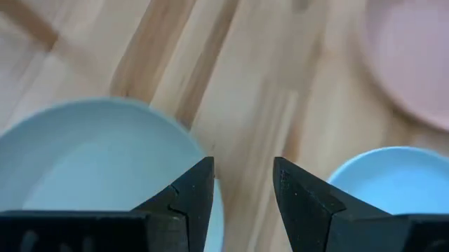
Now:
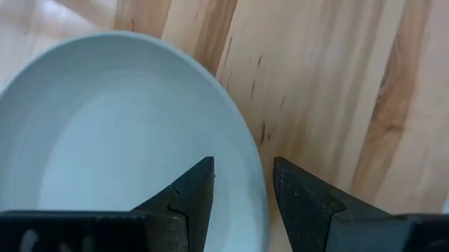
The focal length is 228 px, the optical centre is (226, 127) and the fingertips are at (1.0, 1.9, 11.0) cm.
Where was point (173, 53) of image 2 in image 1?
[157, 116]
